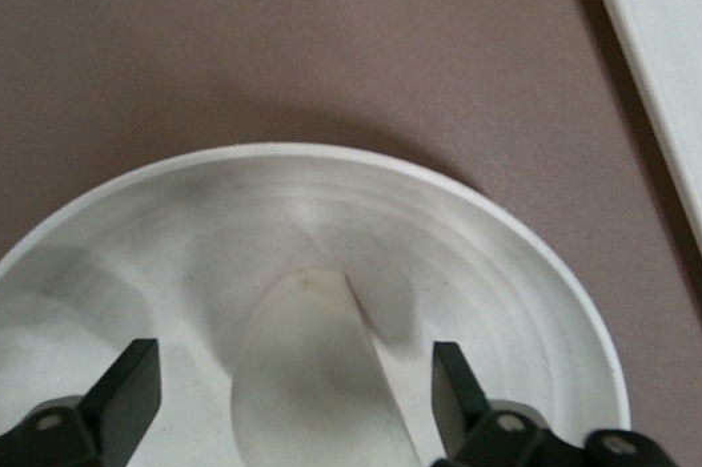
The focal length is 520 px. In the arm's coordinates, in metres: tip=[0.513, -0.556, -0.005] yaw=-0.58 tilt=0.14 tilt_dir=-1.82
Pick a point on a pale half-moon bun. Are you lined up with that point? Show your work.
Pale half-moon bun: at (312, 390)
Where the gripper would land: (295, 376)
Offset right in the picture ≈ 0.005 m
Offset up in the picture ≈ 0.016 m, after correcting for the viewing angle (in raw pixels, the point is below the landing spot)
Picture right, in the arm's axes = (cos(yaw), sin(yaw)) = (cos(-0.58), sin(-0.58)) = (0.836, -0.548)
Picture up, in the arm's axes = (-sin(yaw), cos(yaw)) = (0.548, 0.836)
Move = offset right · picture right + offset up · picture up = 0.005 · (0.836, -0.548) + 0.016 · (0.548, 0.836) = (0.013, 0.011) m
New position = tip + move = (0.513, -0.556) + (0.013, 0.011) = (0.526, -0.545) m
Length of the move = √(0.013² + 0.011²) = 0.017 m
Lined up (within 0.02 m)? 0.017 < 0.02, so yes
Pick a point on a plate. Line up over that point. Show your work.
Plate: at (232, 202)
Where the gripper would land: (295, 376)
Offset right in the picture ≈ -0.016 m
Offset up in the picture ≈ 0.059 m
Picture right, in the arm's axes = (cos(yaw), sin(yaw)) = (cos(-0.58), sin(-0.58)) = (0.836, -0.548)
Picture up, in the arm's axes = (-sin(yaw), cos(yaw)) = (0.548, 0.836)
Move = offset right · picture right + offset up · picture up = -0.016 · (0.836, -0.548) + 0.059 · (0.548, 0.836) = (0.019, 0.058) m
New position = tip + move = (0.513, -0.556) + (0.019, 0.058) = (0.532, -0.498) m
Length of the move = √(0.019² + 0.058²) = 0.061 m
Already lined up (within 0.02 m)? 0.061 ≥ 0.02, so no
